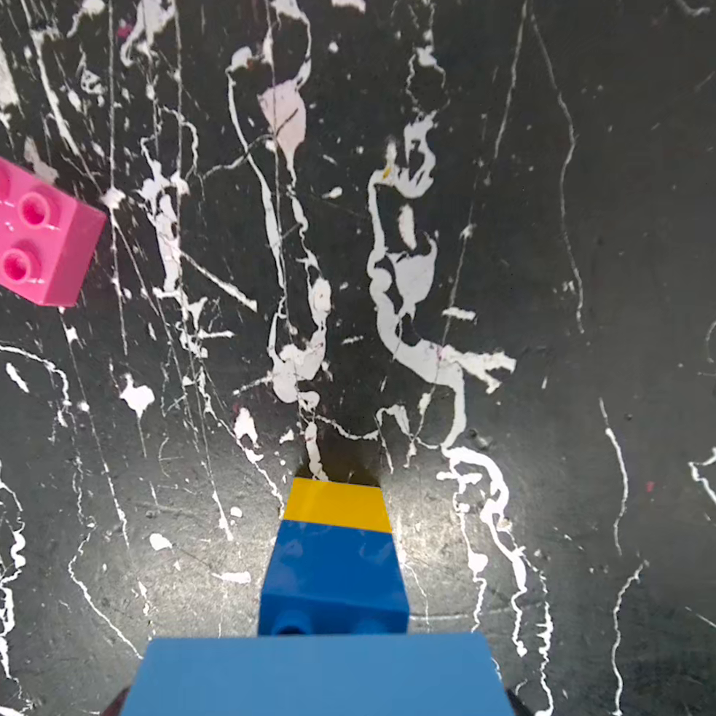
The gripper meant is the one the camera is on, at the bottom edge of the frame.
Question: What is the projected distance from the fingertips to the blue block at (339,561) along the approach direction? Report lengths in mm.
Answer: 36

